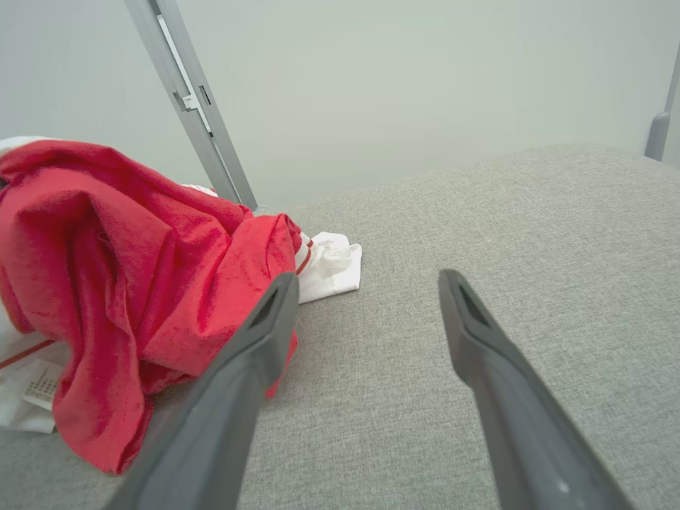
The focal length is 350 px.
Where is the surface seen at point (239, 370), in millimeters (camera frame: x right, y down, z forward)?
(-21, 24, 75)

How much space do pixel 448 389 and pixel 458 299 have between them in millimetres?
118

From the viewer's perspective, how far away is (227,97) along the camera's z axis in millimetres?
668

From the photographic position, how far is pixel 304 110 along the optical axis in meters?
0.686

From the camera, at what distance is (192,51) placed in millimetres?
625

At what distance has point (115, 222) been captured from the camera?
0.576ft

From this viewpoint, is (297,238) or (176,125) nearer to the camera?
(297,238)

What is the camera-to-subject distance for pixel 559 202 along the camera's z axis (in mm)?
310

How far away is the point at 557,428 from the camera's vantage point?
0.199 feet

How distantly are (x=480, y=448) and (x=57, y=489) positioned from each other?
23.2 cm

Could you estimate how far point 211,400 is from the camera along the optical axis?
0.067 meters

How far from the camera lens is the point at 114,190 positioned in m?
0.180

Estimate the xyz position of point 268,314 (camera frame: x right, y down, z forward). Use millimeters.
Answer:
(-19, 16, 93)

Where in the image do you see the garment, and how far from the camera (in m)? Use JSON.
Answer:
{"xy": [115, 269], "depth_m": 0.188}

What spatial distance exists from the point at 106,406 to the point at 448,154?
0.725 meters

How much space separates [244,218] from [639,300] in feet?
0.836

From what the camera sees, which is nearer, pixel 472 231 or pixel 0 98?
pixel 472 231

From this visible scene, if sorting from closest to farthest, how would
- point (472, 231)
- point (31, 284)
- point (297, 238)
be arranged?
1. point (31, 284)
2. point (297, 238)
3. point (472, 231)
